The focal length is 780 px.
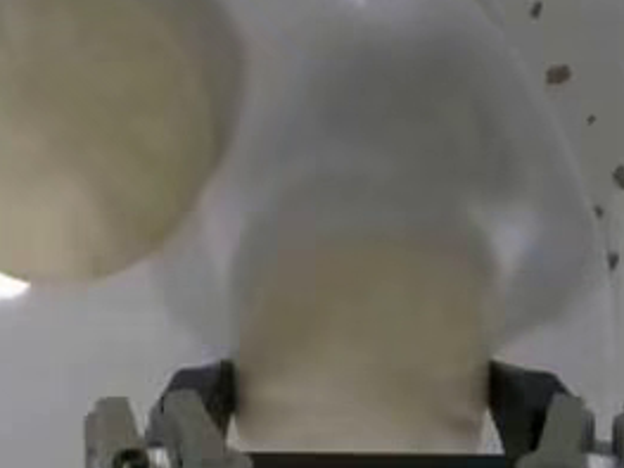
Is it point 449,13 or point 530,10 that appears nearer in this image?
point 449,13

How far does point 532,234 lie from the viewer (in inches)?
9.46

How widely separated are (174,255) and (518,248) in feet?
0.347

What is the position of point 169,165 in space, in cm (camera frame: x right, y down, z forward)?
(-4.0, -2.0, 21.9)

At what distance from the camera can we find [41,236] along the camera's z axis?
215mm

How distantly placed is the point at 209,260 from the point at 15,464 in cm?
8.4

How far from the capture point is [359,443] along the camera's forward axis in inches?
8.74

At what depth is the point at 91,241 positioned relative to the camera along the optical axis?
217 millimetres

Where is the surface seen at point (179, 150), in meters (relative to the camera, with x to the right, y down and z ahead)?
(-0.038, -0.024, 0.220)

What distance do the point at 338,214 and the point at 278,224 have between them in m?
0.020

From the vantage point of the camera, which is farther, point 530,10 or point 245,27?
point 530,10

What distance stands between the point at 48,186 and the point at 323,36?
3.45 inches

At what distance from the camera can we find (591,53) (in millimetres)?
250

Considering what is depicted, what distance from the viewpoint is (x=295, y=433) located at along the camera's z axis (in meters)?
0.222

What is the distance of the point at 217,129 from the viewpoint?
0.228m

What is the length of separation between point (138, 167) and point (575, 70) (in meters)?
0.143

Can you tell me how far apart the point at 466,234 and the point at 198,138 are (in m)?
0.087

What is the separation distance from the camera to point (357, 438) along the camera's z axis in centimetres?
22.1

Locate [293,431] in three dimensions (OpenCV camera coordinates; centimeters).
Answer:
(-0.5, 5.5, 22.2)

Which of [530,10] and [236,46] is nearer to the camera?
[236,46]

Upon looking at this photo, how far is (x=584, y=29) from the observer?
0.248 meters
